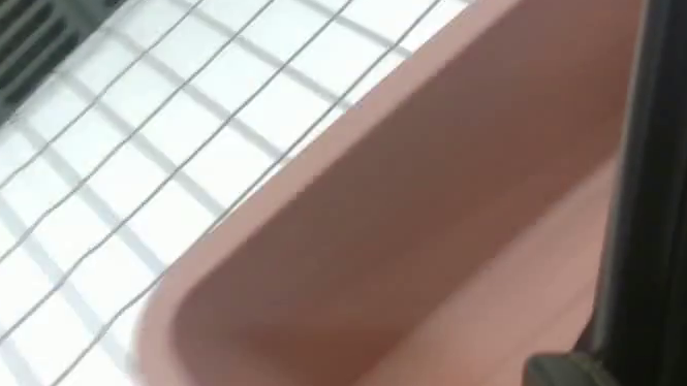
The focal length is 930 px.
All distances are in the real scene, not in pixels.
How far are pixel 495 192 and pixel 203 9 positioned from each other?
0.918ft

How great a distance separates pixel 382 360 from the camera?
382 mm

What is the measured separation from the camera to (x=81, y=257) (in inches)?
19.62

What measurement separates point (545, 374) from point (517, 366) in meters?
0.26

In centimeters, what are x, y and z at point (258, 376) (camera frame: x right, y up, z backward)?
(-3.1, -6.8, -34.4)

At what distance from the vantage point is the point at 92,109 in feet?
1.88

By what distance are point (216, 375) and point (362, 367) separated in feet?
0.26

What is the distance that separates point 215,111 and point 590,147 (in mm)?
217

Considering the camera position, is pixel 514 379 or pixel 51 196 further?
pixel 51 196

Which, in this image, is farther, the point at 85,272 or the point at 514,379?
the point at 85,272

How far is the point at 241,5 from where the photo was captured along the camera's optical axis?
22.36 inches

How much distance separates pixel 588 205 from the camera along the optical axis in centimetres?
39.1

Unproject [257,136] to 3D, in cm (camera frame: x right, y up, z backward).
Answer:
(-4.6, 3.0, -49.6)

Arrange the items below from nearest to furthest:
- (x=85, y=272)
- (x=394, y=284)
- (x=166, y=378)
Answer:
1. (x=166, y=378)
2. (x=394, y=284)
3. (x=85, y=272)

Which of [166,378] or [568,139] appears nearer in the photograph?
[166,378]

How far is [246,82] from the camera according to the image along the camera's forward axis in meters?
0.53

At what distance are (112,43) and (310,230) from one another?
325mm

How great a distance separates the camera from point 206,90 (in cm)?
53.6

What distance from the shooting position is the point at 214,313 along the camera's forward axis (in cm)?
32.7

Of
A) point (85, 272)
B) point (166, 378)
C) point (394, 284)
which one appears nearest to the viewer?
point (166, 378)

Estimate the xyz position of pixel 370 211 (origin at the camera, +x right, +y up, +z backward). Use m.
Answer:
(0.010, -0.007, -0.341)

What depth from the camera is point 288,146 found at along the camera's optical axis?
482mm

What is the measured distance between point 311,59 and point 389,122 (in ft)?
0.65
